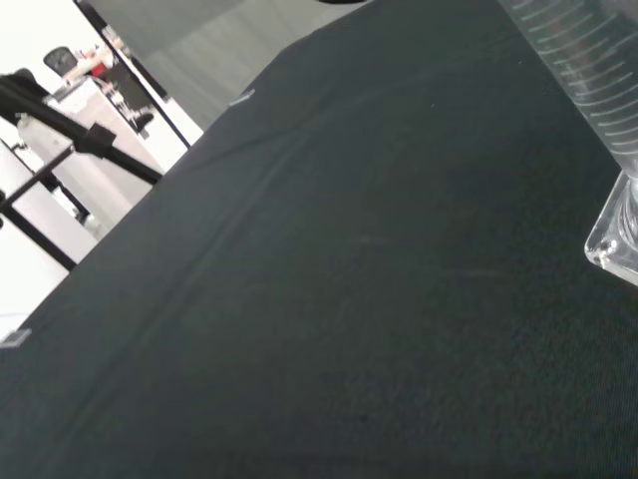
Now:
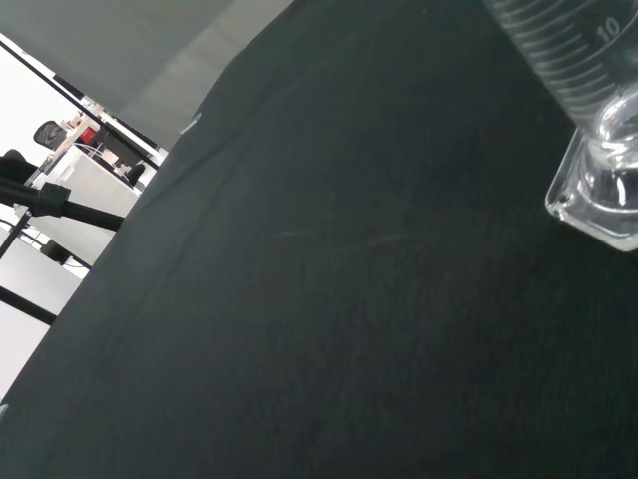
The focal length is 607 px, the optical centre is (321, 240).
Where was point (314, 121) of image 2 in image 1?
[395, 135]
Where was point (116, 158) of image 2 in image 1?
[120, 98]
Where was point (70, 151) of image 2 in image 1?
[86, 84]
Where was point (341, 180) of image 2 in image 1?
[428, 202]
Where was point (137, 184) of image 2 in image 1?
[142, 131]
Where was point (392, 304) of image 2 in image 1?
[488, 332]
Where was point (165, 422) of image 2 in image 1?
[233, 385]
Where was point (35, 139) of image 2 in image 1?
[45, 61]
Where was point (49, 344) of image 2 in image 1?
[79, 280]
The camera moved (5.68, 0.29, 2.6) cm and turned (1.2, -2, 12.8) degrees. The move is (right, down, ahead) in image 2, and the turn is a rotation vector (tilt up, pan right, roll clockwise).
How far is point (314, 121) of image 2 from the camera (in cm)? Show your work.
In image 1: (395, 135)
Lens distortion: small
With the camera's turn undone = (395, 135) rotated by (-1.2, 2, -12.8) degrees = (392, 131)
Parallax in x = 392 - 314 = 78 px
Pixels from centre = 392 - 321 = 71 px
Depth = (focal length · move right - pixels from centre · move ahead) / parallax = (607 · 5.68 - 71 · 2.6) / 78 = (3447.76 - 184.6) / 78 = 3263.16 / 78 = 41.8 cm
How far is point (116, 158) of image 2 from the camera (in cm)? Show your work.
In image 1: (120, 98)
Lens distortion: small
With the camera's turn undone = (120, 98) rotated by (-1.2, 2, -12.8) degrees = (119, 158)
Parallax in x = 119 - 116 = 3 px, too small to triangulate
Estimated depth ≈ 486.0 cm
